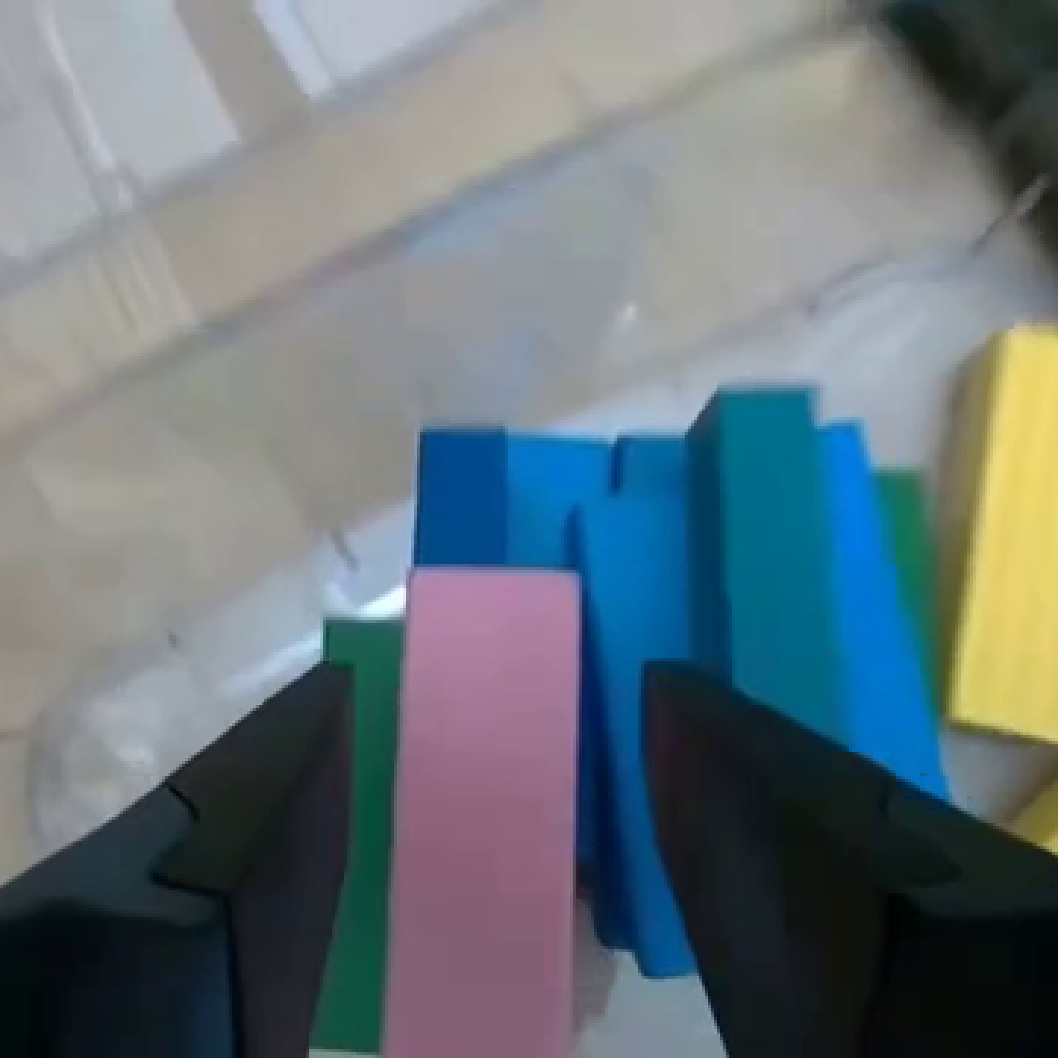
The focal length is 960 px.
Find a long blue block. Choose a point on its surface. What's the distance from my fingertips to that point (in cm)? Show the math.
Where the fingertips would meet: at (503, 694), depth ≈ 10.9 cm
Long blue block: at (759, 474), depth ≈ 13.1 cm
Ahead = object depth − fingertip depth = 13.1 − 10.9 = 2.2 cm
Right of the fingertips ≈ 3.7 cm
Down from the fingertips ≈ -2.6 cm
Distance = √(ahead² + right² + down²) = √(2.2² + 3.7² + (-2.6)²) = 5.0 cm
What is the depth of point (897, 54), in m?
0.20
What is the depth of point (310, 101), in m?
0.21
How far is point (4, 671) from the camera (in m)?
0.20
